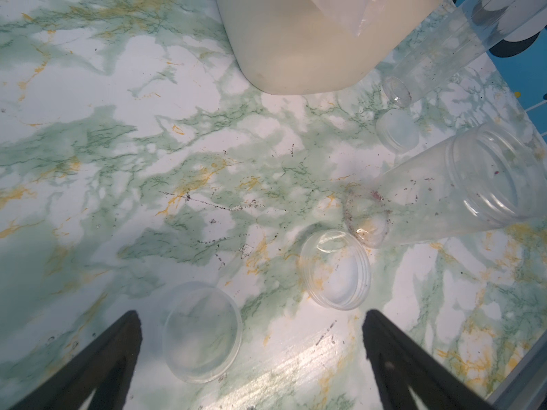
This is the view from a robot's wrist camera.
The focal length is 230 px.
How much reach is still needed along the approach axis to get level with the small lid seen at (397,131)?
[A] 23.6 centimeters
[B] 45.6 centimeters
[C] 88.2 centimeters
A
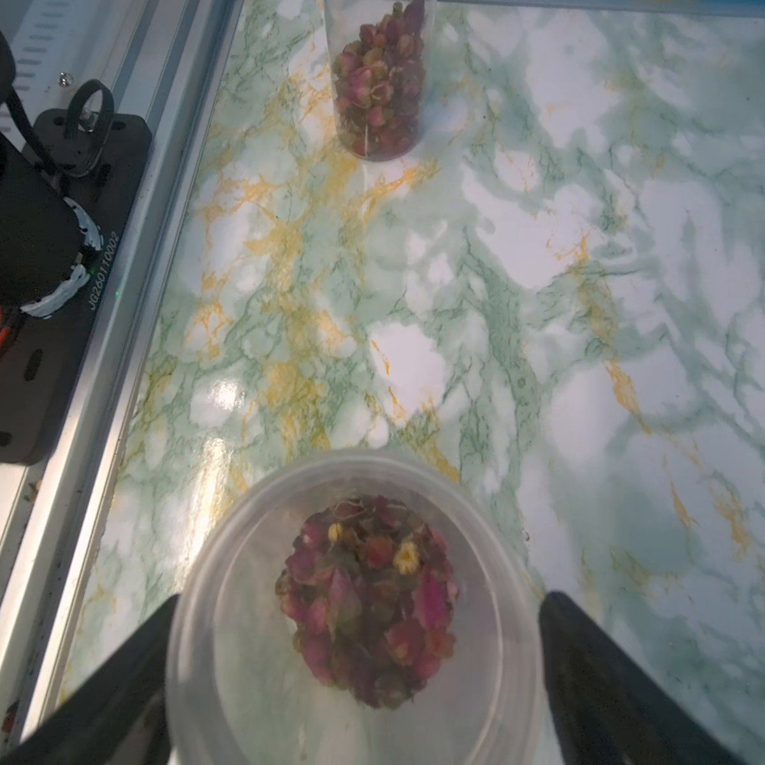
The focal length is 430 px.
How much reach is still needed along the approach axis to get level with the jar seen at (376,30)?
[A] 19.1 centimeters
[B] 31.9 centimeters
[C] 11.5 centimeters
A
